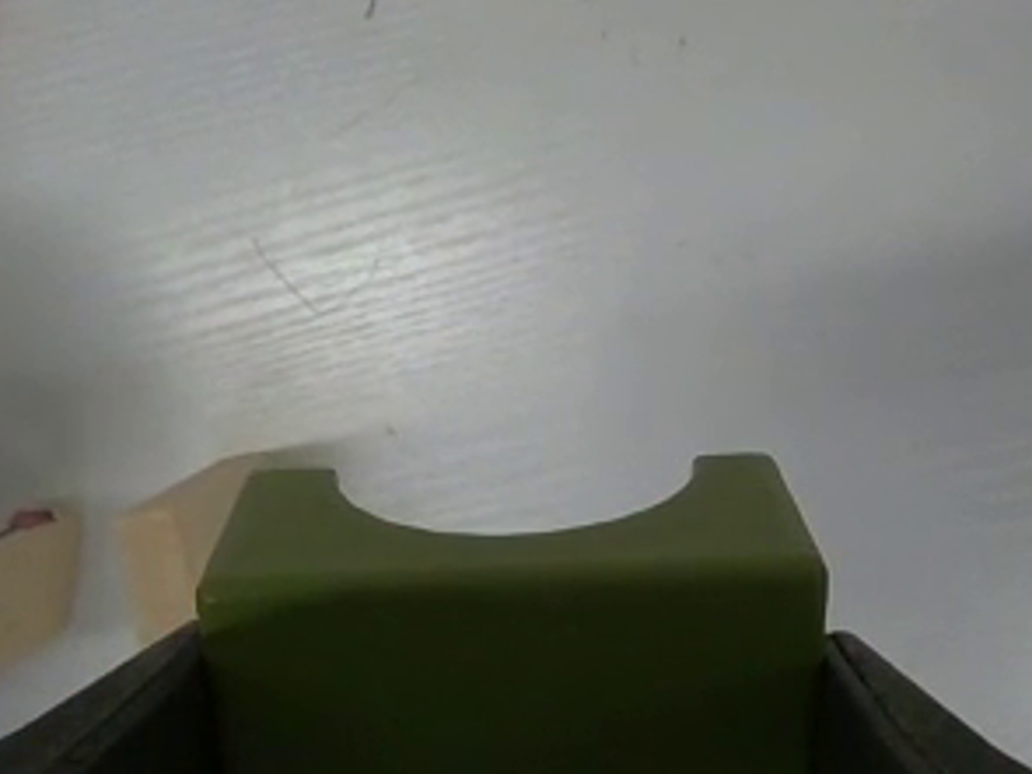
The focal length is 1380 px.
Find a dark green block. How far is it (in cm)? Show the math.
Location: (512, 653)
Opposite edges: (206, 657), (825, 638)
Apparent size = √((825 - 206)² + (657 - 638)²) = 619 px
True size ≈ 5.9 cm
Depth = focal length × true size / apparent size = 1380 × 5.9 / 619 = 13.2 cm
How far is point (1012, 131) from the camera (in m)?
0.287
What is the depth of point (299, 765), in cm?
13.5
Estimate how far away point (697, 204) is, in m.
0.297
